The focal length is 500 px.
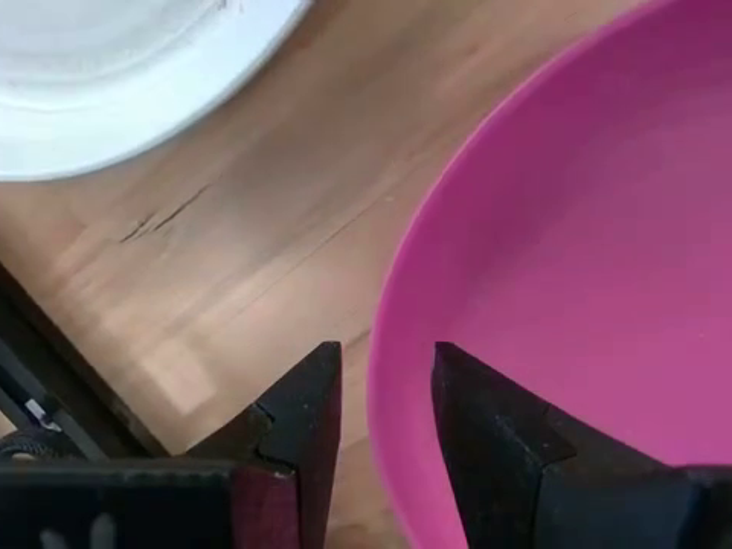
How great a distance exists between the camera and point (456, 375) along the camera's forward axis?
0.087 metres

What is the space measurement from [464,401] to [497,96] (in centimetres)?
8.6

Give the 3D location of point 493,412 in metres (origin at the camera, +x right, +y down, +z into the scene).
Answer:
(0.019, 0.020, 0.073)

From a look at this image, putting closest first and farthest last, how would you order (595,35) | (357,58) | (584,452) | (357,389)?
(584,452), (595,35), (357,58), (357,389)

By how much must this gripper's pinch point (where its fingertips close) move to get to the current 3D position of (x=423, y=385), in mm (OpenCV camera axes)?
(11, 13, 36)

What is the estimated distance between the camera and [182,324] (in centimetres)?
15.7

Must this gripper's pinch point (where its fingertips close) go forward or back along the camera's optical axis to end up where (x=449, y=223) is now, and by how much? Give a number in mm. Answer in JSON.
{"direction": "forward", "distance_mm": 21}

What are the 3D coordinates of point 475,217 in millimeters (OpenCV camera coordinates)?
(29, -15, 132)

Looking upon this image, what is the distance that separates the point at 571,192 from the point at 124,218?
0.130 m

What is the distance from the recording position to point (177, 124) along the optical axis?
117 mm

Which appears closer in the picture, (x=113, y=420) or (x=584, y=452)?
(x=584, y=452)

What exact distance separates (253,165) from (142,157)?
0.112 feet

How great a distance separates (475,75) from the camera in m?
0.131

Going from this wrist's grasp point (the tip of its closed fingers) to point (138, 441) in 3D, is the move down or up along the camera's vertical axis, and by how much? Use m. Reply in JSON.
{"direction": "down", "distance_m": 0.037}

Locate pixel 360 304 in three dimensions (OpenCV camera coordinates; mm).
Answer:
(-2, 9, 150)

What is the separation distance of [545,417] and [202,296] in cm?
11.5

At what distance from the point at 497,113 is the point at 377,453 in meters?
0.096

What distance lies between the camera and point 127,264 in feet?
0.504

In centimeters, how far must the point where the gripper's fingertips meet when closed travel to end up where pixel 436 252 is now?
3.7

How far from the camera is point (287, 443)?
0.062m

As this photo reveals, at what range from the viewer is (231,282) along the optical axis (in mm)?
152

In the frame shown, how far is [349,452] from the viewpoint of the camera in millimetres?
164

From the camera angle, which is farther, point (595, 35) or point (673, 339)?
point (673, 339)

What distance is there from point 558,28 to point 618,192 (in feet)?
0.147

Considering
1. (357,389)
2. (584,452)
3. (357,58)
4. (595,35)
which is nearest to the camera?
(584,452)

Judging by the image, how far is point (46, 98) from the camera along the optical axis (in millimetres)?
132

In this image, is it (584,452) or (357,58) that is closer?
(584,452)
